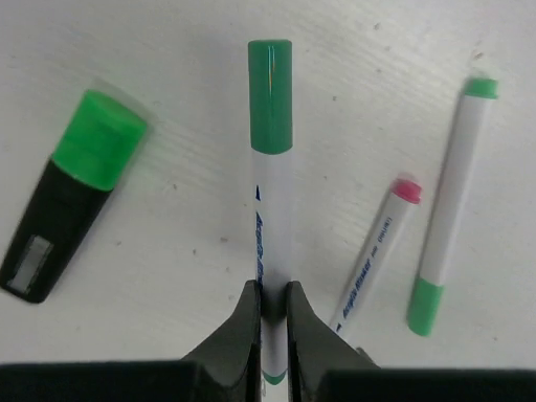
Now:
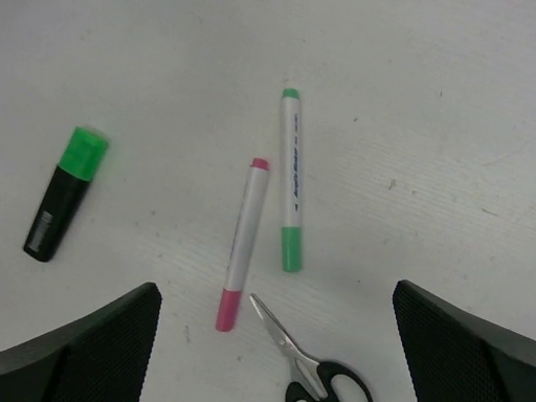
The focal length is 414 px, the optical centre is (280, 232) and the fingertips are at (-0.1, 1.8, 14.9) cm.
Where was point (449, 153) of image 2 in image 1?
out of view
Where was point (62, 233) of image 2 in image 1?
[64, 264]
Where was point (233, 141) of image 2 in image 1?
[371, 145]
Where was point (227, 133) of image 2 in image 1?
[363, 129]
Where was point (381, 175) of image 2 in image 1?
out of view
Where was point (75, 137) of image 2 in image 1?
[84, 113]
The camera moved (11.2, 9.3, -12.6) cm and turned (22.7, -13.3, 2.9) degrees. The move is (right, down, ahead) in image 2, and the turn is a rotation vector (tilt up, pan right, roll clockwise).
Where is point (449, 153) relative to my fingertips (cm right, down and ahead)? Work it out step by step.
Match in image 1: out of view, so can't triangulate
Estimated depth ≈ 26.6 cm
Right of the camera = (x - centre x) * depth / focal length = (449 - 280) * 26.6 / 414 = 10.9 cm
Down from the camera = (y - centre y) * depth / focal length = (153 - 232) * 26.6 / 414 = -5.1 cm
Offset = (right, down, depth) - fingertips = (10.9, -5.1, 26.6) - (-0.1, 1.8, 14.9) = (11.0, -6.9, 11.7) cm
If I closed now, would that point be between the fingertips? no
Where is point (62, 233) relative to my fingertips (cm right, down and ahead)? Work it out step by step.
Match in image 1: (64, 264)
Lens distortion: small
Corrected for the turn = (64, 264) rotated by (-22.7, 13.3, -2.9) degrees = (164, 442)
Disparity in y = 442 - 233 = 209 px
Pixels from centre = 442 - 232 = 210 px
Depth = (focal length * move down - pixels from centre * move ahead) / disparity = (414 * 9.3 - 210 * (-12.6)) / 209 = (3850.2 - (-2646)) / 209 = 6496.2 / 209 = 31.1 cm
Right of the camera ≈ -16.6 cm
Down from the camera ≈ 0.1 cm
Offset = (right, down, depth) - fingertips = (-16.6, 0.1, 31.1) - (-0.1, 1.8, 14.9) = (-16.5, -1.7, 16.2) cm
If I closed now, would that point be between the fingertips? no
